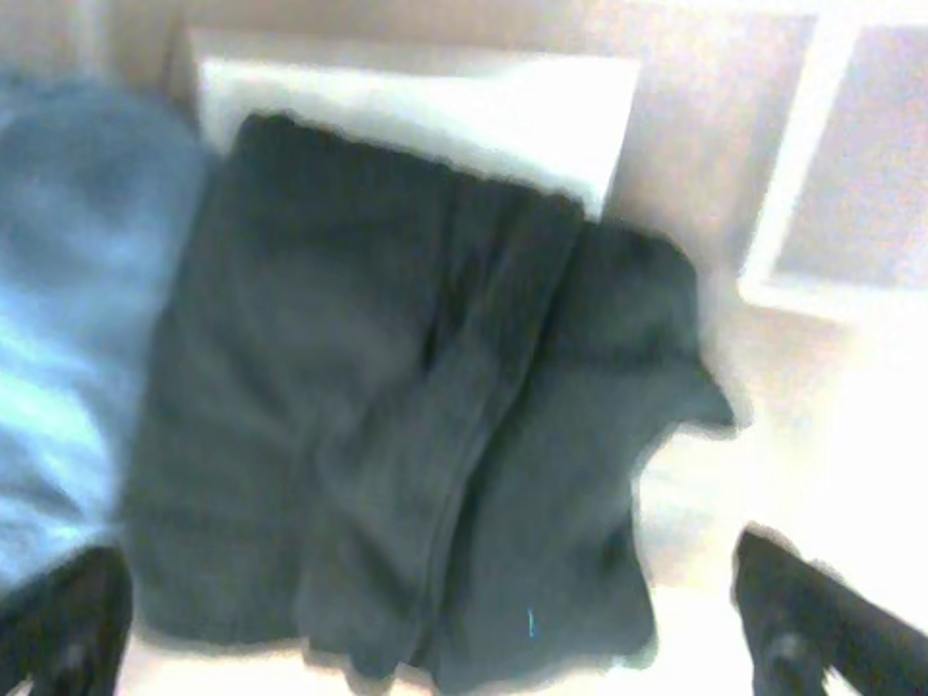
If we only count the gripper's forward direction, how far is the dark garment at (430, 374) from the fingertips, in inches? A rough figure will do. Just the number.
3
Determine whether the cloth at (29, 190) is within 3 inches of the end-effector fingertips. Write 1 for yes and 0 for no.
0
